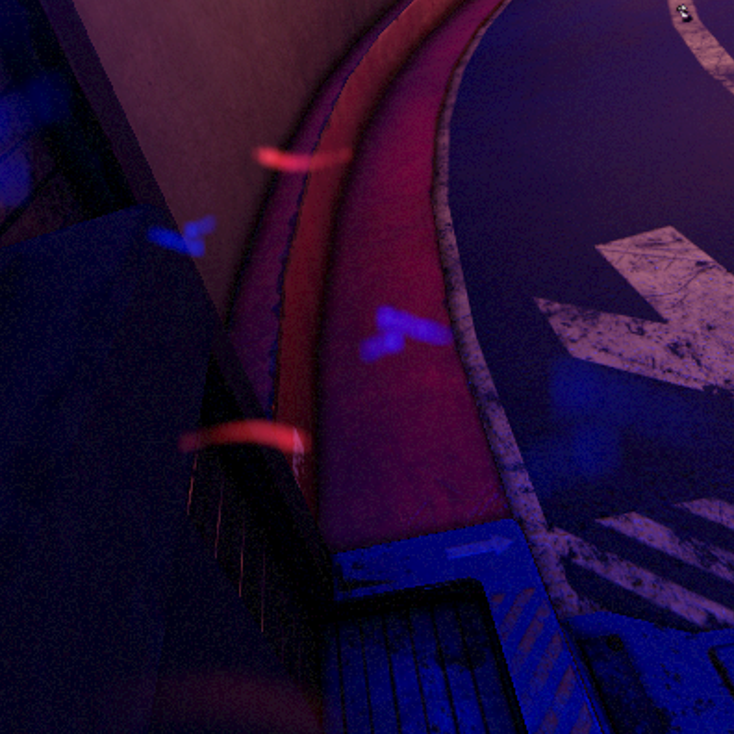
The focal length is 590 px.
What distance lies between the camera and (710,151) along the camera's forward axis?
9.01 meters

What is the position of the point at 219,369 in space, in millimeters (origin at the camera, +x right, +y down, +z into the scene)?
(-818, 5, 3203)

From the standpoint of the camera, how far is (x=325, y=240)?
29.4 feet

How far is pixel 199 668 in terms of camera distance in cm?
185

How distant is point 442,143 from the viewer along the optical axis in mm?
11686

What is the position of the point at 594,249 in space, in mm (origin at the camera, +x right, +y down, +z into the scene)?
(2828, -1558, 7927)

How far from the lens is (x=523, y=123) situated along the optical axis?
450 inches

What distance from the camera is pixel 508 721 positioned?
13.8 ft

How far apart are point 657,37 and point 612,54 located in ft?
3.31

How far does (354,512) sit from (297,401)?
1.12 meters

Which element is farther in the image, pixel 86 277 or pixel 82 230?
pixel 82 230

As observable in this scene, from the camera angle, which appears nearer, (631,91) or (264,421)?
(264,421)

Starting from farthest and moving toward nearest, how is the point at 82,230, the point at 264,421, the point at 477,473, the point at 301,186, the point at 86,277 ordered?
the point at 301,186, the point at 477,473, the point at 264,421, the point at 82,230, the point at 86,277

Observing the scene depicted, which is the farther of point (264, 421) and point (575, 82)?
point (575, 82)

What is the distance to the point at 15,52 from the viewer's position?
6.67ft

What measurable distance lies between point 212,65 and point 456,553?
238 inches

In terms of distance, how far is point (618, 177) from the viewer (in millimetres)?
9098

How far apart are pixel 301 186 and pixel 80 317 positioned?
7622 mm

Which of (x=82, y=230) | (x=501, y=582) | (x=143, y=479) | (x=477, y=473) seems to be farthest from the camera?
(x=477, y=473)

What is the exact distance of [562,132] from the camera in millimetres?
10692

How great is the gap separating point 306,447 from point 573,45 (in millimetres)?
13082

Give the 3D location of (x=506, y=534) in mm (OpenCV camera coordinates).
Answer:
(982, 1188, 4831)

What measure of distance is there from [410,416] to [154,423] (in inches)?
204
